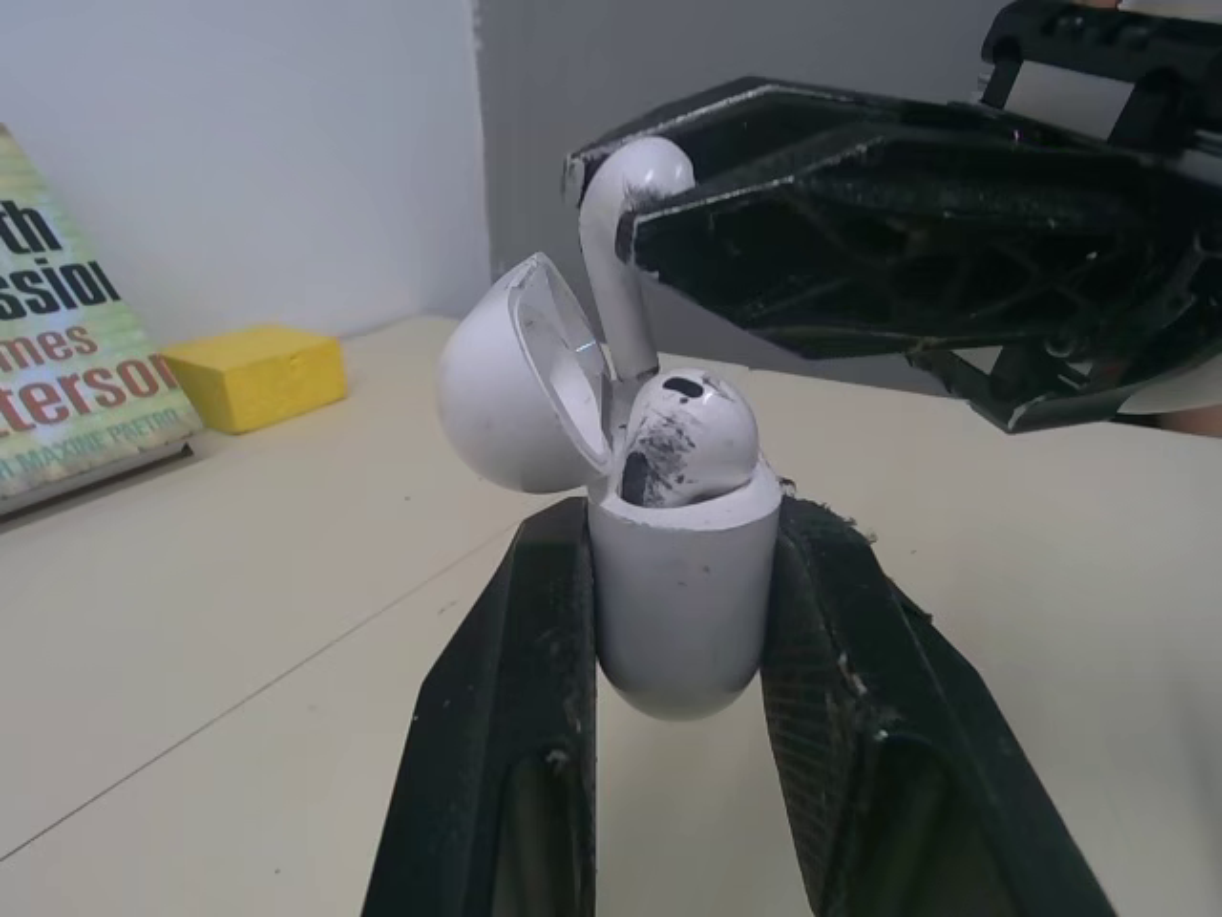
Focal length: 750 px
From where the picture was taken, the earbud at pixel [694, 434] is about 7 centimetres away.
